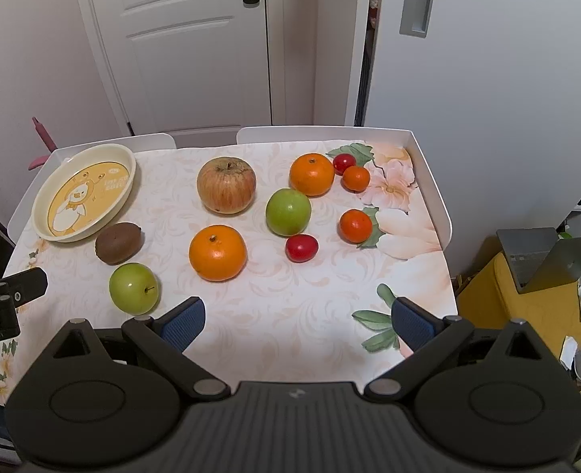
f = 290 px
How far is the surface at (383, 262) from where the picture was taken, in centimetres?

About 33.5 cm.

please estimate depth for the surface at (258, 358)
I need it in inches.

About 10.9 in.

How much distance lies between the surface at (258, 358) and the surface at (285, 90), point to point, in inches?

About 49.6 in.

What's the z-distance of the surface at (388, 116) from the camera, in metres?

About 0.494 m.

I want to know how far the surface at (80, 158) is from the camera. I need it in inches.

About 16.9 in.

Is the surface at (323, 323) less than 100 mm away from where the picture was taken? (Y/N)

N.

